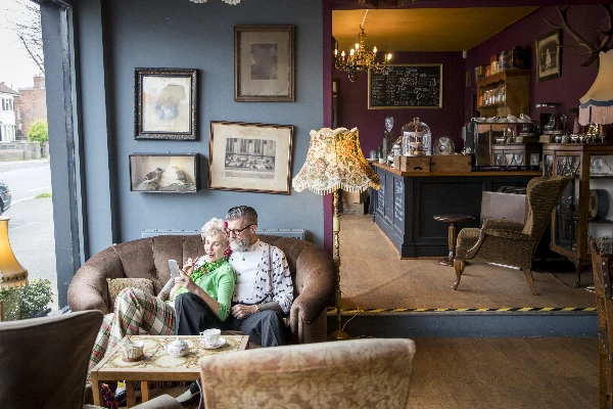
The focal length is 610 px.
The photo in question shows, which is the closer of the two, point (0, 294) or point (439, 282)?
point (0, 294)

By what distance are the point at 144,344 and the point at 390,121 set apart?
6780 millimetres

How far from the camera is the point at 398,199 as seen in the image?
6941 mm

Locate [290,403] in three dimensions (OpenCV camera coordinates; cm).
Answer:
(-5, 57, 174)

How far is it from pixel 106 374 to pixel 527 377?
251 centimetres

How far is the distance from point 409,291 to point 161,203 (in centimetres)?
219

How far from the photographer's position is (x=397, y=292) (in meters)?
5.14

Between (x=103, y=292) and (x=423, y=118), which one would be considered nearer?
(x=103, y=292)

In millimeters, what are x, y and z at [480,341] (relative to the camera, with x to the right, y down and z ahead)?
(1280, 1003, 4453)

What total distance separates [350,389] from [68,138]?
330 cm

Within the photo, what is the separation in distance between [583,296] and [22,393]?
14.8 feet

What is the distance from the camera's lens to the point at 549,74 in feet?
23.1

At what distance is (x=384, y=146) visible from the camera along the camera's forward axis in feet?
32.0

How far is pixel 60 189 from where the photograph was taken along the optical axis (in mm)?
4289

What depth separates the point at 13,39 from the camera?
12.1ft

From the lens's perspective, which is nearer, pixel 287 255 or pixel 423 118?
pixel 287 255

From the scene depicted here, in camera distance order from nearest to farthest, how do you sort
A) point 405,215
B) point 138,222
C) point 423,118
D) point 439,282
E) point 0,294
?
point 0,294 → point 138,222 → point 439,282 → point 405,215 → point 423,118

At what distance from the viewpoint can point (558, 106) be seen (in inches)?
267

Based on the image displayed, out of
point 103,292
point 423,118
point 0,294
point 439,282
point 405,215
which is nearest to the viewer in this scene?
point 0,294

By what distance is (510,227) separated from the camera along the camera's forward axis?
5652 mm

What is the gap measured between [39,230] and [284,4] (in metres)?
2.29

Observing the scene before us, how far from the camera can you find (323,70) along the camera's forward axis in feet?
14.3

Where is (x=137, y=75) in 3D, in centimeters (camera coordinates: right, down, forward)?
(-122, -94, 439)
